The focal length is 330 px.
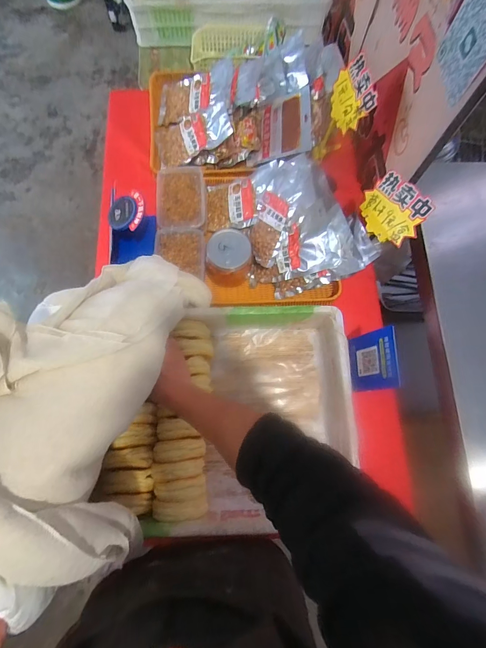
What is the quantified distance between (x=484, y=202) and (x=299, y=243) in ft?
1.546

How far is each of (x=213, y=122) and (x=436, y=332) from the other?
0.732 metres

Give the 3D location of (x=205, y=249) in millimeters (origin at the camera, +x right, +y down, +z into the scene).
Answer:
(-85, -170, 766)

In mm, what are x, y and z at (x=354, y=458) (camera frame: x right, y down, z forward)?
(203, 245, 612)

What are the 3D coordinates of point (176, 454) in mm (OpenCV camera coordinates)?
(-122, 240, 615)

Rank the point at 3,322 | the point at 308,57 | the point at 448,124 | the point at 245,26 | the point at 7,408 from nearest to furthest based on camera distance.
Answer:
1. the point at 7,408
2. the point at 3,322
3. the point at 448,124
4. the point at 308,57
5. the point at 245,26

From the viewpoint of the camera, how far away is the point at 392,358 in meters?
0.627

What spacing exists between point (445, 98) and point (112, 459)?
2.845 feet

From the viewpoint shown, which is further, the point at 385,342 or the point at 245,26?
the point at 245,26

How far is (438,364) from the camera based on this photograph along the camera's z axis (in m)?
0.692

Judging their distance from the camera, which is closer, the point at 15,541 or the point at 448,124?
the point at 15,541

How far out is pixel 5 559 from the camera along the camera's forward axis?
0.292 meters

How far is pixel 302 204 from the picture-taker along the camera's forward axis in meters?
0.731

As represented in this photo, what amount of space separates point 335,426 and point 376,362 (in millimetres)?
150

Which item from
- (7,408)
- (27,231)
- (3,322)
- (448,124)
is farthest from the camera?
(27,231)

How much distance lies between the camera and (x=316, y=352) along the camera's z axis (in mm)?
748

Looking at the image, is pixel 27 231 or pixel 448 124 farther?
pixel 27 231

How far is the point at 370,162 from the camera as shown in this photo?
35.25 inches

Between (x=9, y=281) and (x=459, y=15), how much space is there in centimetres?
188.9

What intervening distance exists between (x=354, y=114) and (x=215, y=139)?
1.079 feet

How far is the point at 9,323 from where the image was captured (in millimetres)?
414

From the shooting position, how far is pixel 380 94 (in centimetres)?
81.0

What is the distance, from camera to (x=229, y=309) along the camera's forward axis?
0.669 metres
